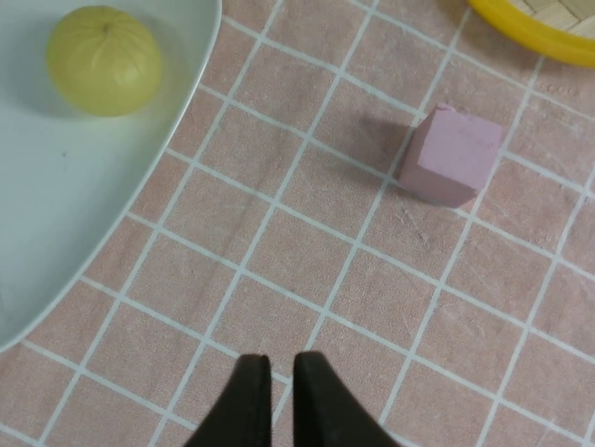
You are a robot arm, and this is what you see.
| the pink cube located at (452, 155) - width (centimeters) | 4.1 |
| est. distance the basket located at (590, 33) to the pink cube located at (452, 155) (centimeters) | 11.6 |
